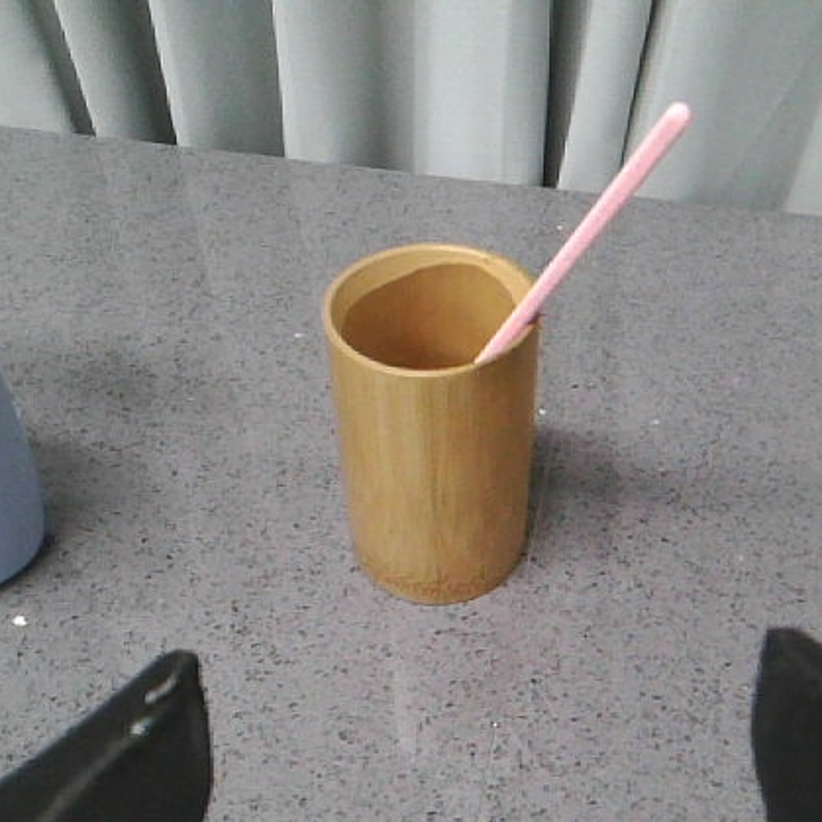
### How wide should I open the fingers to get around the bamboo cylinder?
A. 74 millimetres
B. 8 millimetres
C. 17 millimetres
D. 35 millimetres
A. 74 millimetres

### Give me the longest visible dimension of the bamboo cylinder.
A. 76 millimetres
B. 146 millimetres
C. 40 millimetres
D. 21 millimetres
B. 146 millimetres

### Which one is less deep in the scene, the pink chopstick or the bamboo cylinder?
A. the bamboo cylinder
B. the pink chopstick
B. the pink chopstick

